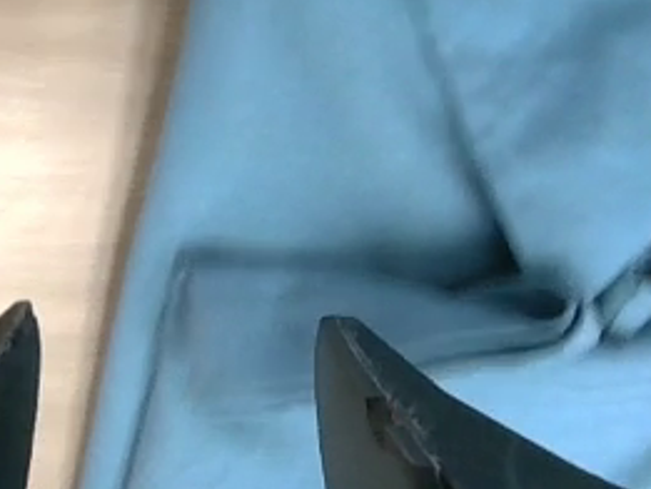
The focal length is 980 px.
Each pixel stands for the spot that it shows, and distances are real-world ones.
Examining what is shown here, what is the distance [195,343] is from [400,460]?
151 millimetres

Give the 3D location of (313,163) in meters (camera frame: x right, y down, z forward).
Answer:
(-0.003, -0.019, 0.235)

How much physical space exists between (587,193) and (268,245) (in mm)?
76

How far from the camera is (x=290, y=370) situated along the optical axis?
237mm

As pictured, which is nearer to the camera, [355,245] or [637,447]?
[355,245]

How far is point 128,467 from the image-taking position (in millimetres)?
263

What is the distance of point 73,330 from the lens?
24.0 centimetres

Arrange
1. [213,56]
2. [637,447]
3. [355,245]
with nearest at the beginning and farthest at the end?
[213,56], [355,245], [637,447]

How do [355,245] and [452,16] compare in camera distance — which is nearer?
[452,16]

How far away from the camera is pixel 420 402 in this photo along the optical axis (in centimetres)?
10.6

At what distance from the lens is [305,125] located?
0.738 feet

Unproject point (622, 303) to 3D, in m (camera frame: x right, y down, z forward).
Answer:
(0.073, 0.014, 0.253)

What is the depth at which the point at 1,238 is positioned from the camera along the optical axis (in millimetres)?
222

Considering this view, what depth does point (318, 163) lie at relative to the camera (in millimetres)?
235

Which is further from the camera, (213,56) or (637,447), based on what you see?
(637,447)

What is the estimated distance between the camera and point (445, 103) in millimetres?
227

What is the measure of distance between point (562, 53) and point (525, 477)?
0.158 metres

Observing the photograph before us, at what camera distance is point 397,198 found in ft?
0.789

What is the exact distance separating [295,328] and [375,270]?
0.025 m

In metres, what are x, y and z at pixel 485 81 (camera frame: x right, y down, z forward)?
(0.035, -0.037, 0.226)

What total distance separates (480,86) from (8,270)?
0.385 ft

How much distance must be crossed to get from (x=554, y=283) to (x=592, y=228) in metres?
0.016

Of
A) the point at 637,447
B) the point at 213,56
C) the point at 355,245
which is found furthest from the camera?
the point at 637,447
